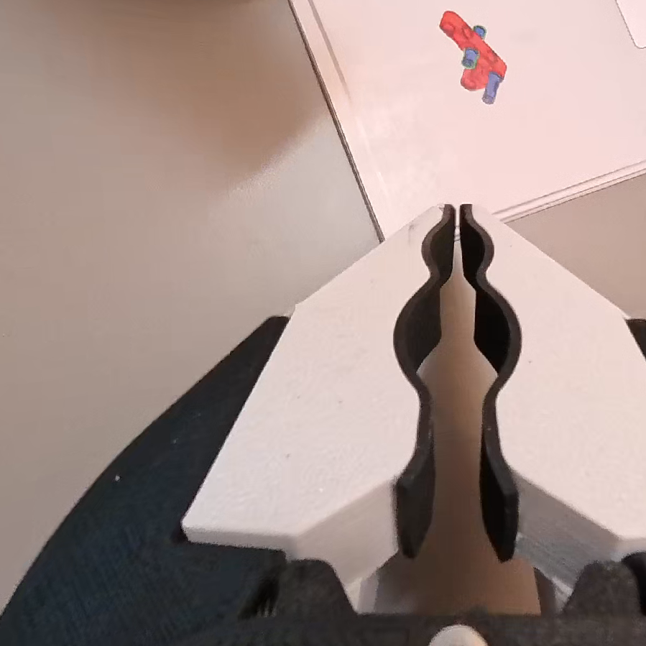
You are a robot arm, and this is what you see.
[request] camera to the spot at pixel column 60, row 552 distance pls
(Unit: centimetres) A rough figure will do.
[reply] Approximately 7 centimetres
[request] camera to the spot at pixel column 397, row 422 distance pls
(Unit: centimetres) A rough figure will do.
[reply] Approximately 8 centimetres
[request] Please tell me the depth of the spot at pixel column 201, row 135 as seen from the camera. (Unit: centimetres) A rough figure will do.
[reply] Approximately 17 centimetres
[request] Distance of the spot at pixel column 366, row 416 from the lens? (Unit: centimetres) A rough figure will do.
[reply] Approximately 8 centimetres
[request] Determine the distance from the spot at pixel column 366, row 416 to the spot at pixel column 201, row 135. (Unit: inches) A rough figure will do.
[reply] Approximately 4 inches
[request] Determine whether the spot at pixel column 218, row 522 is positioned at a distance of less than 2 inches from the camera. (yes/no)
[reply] No
